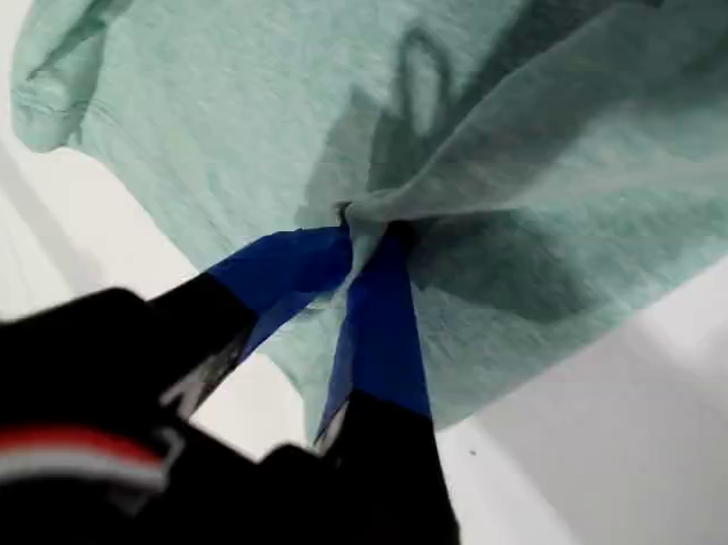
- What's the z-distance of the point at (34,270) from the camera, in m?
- Roughly 0.331 m.
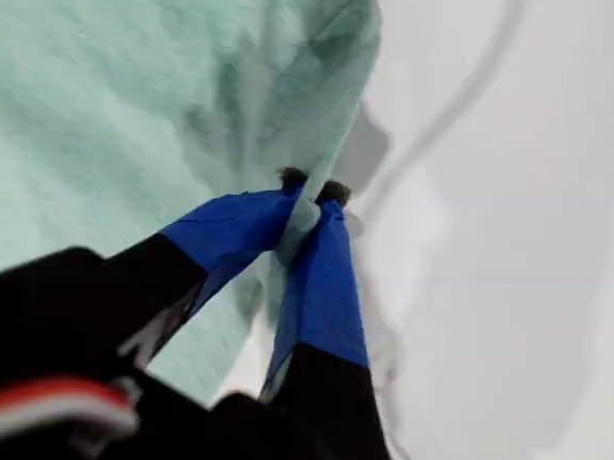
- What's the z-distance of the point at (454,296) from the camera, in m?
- Roughly 0.238 m.
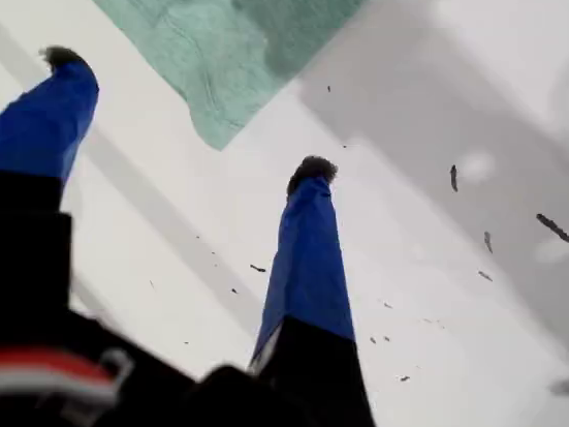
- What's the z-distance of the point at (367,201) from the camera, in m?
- Roughly 0.221 m.
